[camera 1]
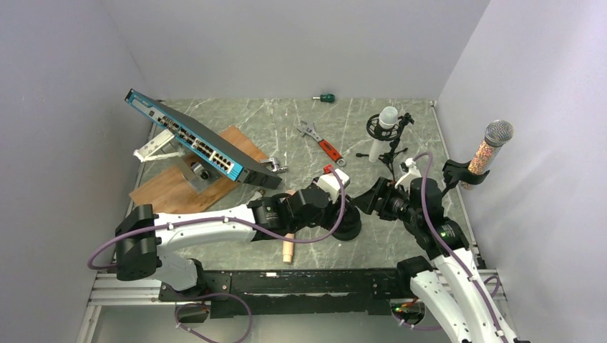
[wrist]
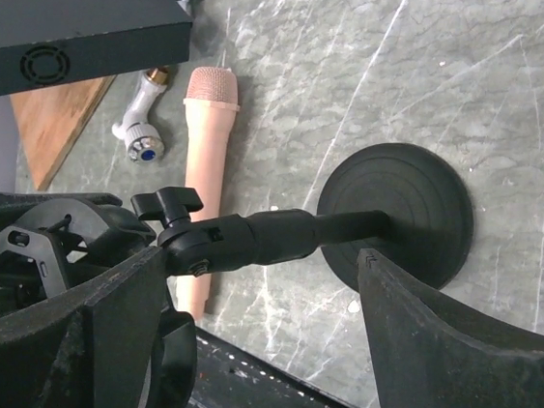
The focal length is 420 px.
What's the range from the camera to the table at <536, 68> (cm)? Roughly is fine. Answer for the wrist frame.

It's 24 centimeters away.

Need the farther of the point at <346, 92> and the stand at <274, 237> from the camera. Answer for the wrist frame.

The point at <346, 92>, by depth.

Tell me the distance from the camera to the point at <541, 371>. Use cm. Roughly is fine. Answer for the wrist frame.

The depth is 5 centimeters.

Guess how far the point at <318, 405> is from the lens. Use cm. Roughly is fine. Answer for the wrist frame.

The depth is 33 centimeters.

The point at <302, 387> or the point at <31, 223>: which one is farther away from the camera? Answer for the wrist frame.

The point at <302, 387> lies farther out.

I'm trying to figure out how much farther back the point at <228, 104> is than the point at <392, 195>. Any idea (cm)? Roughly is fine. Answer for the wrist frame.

Looks like 8 centimeters.

